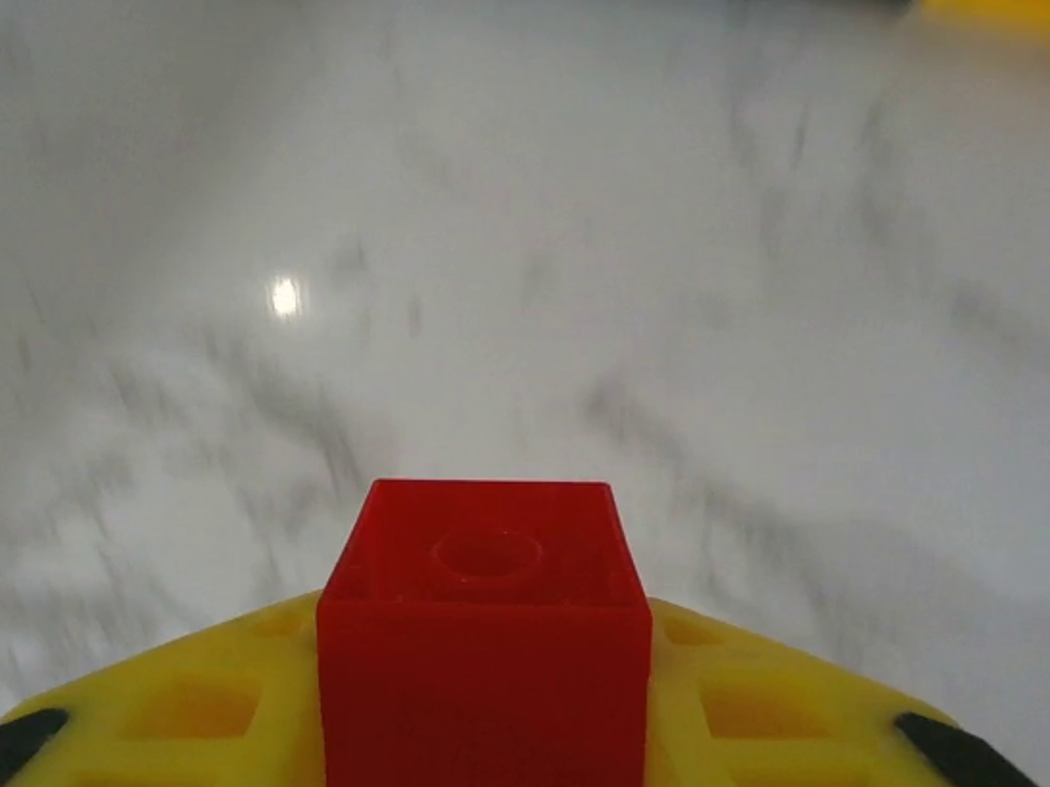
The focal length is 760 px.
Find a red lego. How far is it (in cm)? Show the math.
Position in the image: (486, 613)
Edges: (319, 640), (649, 640)
Span in pixels = 649 − 319 = 330 px
True span ≈ 3.0 cm
Depth = focal length × true span ÷ span in pixels = 760 × 3.0 ÷ 330 = 6.9 cm
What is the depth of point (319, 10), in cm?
23.6
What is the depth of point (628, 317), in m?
0.210
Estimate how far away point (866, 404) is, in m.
0.196
